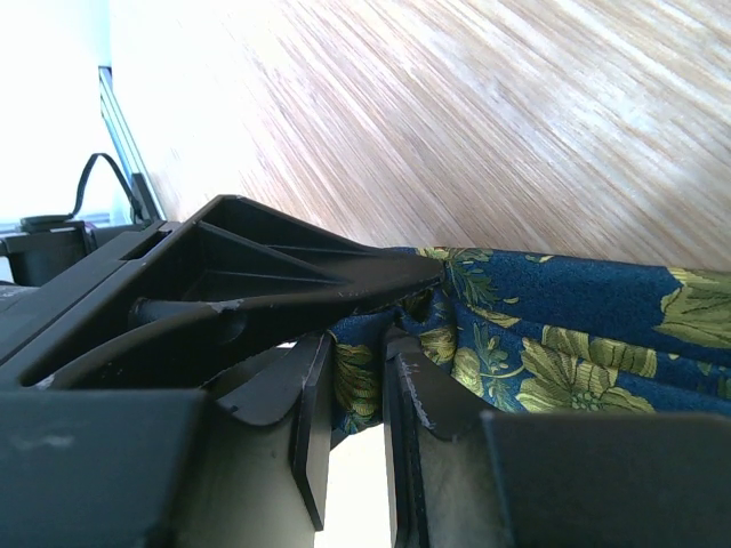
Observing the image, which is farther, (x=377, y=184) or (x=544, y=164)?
(x=377, y=184)

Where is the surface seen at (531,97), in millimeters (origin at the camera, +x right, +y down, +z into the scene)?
(45, -48, 122)

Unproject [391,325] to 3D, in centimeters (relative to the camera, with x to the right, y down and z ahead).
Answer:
(0.7, 1.6, 13.7)

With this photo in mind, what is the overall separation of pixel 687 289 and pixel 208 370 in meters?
0.109

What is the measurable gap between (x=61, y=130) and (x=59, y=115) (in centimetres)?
2.5

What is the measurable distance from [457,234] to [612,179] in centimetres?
5.4

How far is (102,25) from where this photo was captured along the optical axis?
1.922 ft

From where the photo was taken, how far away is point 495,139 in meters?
0.134

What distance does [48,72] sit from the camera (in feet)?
1.960

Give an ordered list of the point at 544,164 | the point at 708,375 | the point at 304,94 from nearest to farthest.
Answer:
the point at 708,375 < the point at 544,164 < the point at 304,94

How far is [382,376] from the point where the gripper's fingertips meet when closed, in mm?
23

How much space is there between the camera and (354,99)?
0.184m

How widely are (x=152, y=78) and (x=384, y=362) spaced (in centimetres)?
42.2

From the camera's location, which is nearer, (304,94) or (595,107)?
(595,107)

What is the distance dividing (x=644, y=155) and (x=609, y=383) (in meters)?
0.058

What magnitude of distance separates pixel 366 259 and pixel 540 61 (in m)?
0.077

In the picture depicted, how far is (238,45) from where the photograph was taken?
26.3cm

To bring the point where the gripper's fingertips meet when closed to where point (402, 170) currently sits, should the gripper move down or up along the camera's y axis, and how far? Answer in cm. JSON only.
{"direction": "up", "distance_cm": 5.7}

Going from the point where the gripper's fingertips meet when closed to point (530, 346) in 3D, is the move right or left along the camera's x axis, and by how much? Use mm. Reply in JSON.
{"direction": "right", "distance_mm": 52}

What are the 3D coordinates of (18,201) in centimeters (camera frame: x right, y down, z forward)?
(-55.7, -11.5, 70.7)

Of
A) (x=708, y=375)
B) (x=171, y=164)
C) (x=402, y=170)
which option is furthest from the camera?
(x=171, y=164)

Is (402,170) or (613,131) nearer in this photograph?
(613,131)

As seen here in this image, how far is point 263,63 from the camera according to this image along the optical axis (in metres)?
0.242

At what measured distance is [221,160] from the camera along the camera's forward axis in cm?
31.9

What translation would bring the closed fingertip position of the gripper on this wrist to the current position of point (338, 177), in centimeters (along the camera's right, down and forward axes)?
(-1.0, -6.2, 5.5)

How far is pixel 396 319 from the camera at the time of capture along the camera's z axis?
0.475ft

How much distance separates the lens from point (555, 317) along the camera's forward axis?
4.98 inches
